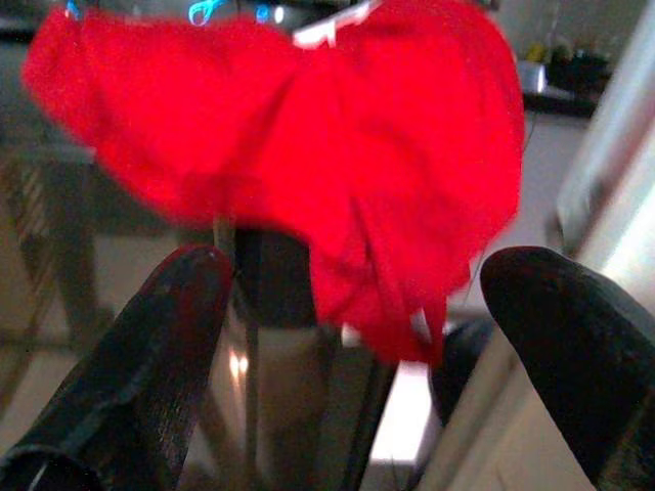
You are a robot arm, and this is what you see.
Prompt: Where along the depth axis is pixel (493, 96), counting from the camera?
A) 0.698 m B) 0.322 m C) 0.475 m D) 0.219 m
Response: D) 0.219 m

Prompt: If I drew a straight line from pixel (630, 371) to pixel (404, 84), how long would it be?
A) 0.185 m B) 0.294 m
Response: A) 0.185 m

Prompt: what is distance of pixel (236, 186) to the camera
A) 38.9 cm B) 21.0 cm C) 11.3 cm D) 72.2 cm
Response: B) 21.0 cm

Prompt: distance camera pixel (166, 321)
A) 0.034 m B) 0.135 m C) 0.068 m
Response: C) 0.068 m

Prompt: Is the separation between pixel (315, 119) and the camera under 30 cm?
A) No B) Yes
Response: B) Yes

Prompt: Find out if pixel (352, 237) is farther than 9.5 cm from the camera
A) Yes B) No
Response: A) Yes

